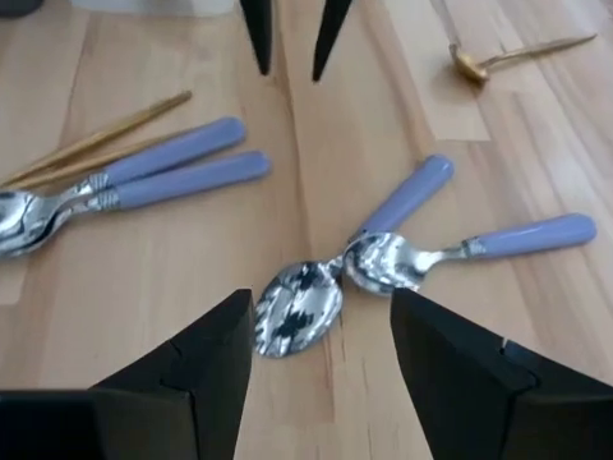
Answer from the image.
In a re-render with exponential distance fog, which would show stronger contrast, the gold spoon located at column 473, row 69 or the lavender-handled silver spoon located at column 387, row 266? The lavender-handled silver spoon.
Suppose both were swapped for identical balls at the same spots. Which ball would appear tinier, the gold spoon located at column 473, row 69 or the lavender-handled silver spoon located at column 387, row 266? The gold spoon.
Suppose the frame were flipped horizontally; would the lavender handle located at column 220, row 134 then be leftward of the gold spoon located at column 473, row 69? No.
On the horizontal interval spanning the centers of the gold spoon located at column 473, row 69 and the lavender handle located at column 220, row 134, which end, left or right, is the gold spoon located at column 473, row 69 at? Right.
